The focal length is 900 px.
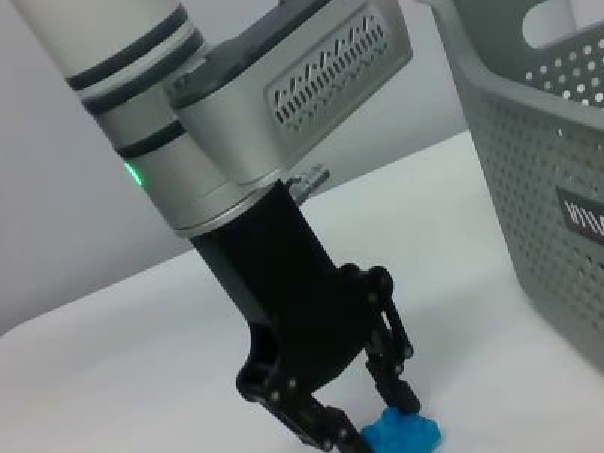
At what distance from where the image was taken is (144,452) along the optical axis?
551 mm

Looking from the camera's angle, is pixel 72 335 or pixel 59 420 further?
pixel 72 335

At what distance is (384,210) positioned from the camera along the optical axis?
754 mm

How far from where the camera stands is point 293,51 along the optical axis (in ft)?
1.16

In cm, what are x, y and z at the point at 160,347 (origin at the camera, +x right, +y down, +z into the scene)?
(-10.4, 8.9, 66.9)

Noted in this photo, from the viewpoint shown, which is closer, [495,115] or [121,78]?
[121,78]

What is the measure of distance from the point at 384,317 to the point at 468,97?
124mm

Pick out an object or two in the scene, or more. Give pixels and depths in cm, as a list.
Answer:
- blue block [402,443]: 45.8 cm

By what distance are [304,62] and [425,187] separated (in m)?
0.43

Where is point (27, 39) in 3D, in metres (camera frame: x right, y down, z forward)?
(-0.233, -0.159, 0.767)

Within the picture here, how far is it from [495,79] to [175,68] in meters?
0.15

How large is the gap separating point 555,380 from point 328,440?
127mm

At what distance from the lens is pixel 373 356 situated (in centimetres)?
46.3

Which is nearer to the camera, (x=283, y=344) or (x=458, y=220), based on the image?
(x=283, y=344)

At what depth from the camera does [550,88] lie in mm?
558

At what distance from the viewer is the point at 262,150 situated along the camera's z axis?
350mm

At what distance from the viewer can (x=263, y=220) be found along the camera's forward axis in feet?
1.30

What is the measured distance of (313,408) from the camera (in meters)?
0.42
